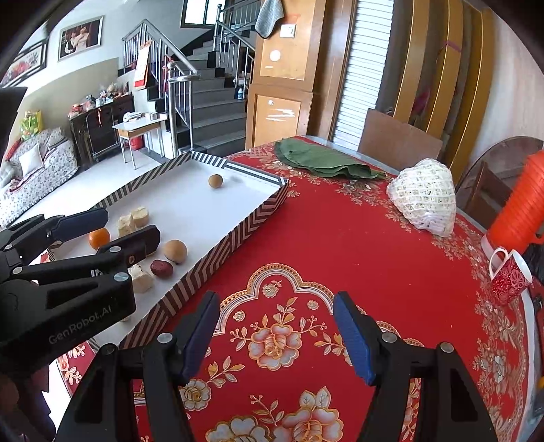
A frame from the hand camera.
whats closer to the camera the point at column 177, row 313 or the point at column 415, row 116 That would be the point at column 177, row 313.
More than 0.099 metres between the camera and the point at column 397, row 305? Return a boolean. true
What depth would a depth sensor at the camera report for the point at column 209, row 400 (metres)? The depth is 0.121 metres.
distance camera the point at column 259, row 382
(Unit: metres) Roughly 0.141 metres.
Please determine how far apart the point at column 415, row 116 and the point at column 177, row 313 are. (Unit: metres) The distance is about 1.226 metres.
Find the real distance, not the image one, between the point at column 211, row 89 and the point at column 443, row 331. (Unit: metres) Roughly 3.351 metres.
